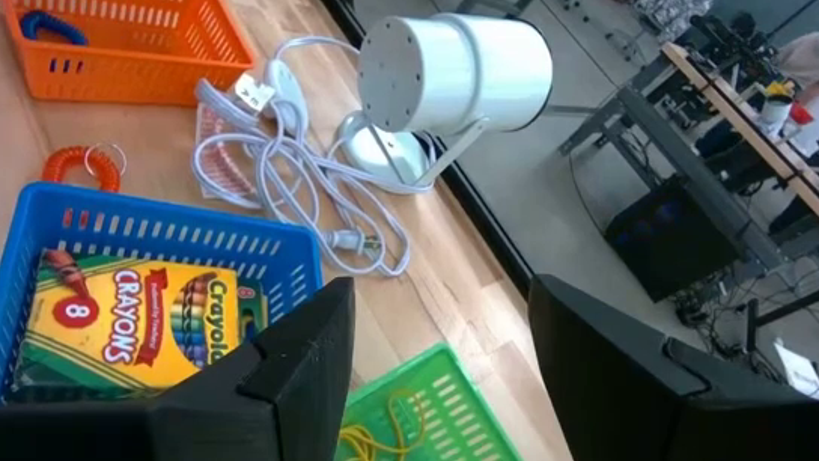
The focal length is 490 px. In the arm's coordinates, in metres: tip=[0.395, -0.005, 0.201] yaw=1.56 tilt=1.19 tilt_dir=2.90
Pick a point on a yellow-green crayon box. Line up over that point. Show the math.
Yellow-green crayon box: at (131, 321)
Going straight down, the gripper lands: below the picture
Offset right in the picture ~ -0.071 m
Offset up in the picture ~ 0.069 m
Picture right, in the arm's axes = (cos(yaw), sin(yaw)) = (cos(1.56), sin(1.56)) = (0.011, 1.000)
Picture up, in the arm's axes = (-sin(yaw), cos(yaw)) = (-1.000, 0.011)
Move = offset right * picture right + offset up * picture up = -0.071 * (0.011, 1.000) + 0.069 * (-1.000, 0.011) = (-0.070, -0.070) m
New position = tip + move = (0.395, -0.005) + (-0.070, -0.070) = (0.325, -0.075) m
Distance to move = sqrt((-0.070)**2 + (-0.070)**2) = 0.099 m
Lined up already (within 0.02 m)? 0.099 >= 0.02, so no
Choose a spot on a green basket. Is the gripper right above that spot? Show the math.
Green basket: at (417, 402)
Going straight down, the gripper lands: below the picture
Offset right in the picture ~ 0.112 m
Offset up in the picture ~ 0.081 m
Picture right, in the arm's axes = (cos(yaw), sin(yaw)) = (cos(1.56), sin(1.56)) = (0.011, 1.000)
Picture up, in the arm's axes = (-sin(yaw), cos(yaw)) = (-1.000, 0.011)
Move = offset right * picture right + offset up * picture up = 0.112 * (0.011, 1.000) + 0.081 * (-1.000, 0.011) = (-0.080, 0.113) m
New position = tip + move = (0.395, -0.005) + (-0.080, 0.113) = (0.315, 0.108) m
Distance to move = sqrt((-0.080)**2 + 0.113**2) = 0.138 m
Lined up (within 0.02 m)? 0.138 >= 0.02, so no
